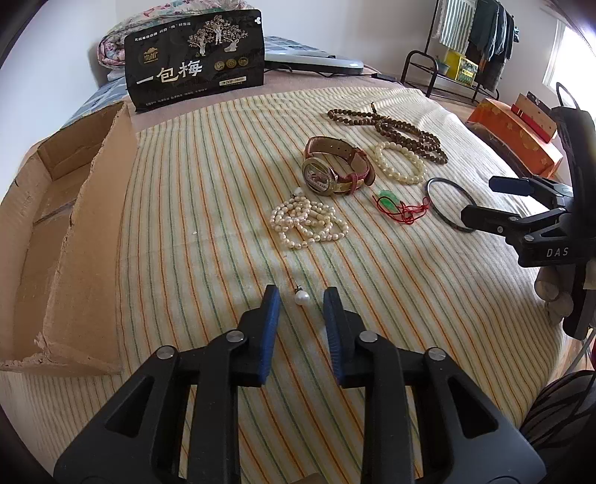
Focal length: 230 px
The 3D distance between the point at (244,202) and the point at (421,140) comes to 236 mm.
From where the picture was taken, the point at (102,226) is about 108 mm away.
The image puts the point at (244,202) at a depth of 166 mm.
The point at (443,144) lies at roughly 259 mm from the camera.
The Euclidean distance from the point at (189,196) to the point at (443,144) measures 319 mm.
